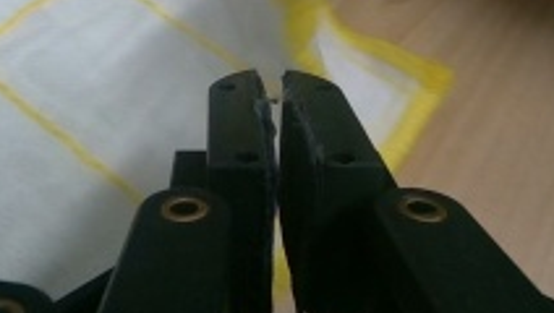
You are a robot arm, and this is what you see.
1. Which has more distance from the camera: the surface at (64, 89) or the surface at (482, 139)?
surface at (482, 139)
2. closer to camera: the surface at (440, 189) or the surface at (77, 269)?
surface at (77, 269)
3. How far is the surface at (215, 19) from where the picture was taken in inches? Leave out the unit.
6.3
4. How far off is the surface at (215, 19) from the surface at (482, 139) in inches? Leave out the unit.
3.4
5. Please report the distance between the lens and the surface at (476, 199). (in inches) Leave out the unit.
6.4
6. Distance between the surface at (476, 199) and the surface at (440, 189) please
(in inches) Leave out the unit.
0.4
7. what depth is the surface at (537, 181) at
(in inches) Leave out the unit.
6.8
